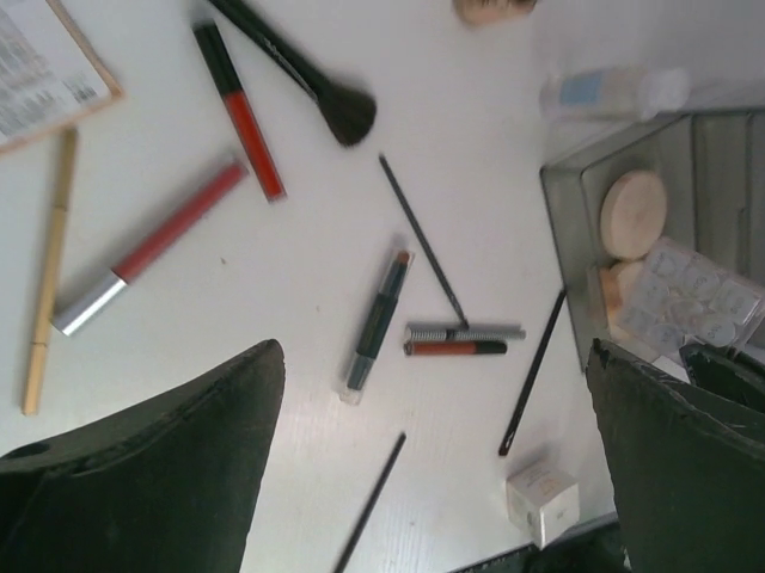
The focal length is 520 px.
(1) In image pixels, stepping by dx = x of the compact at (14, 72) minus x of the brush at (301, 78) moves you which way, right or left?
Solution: Left
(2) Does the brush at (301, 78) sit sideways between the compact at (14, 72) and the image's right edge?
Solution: Yes
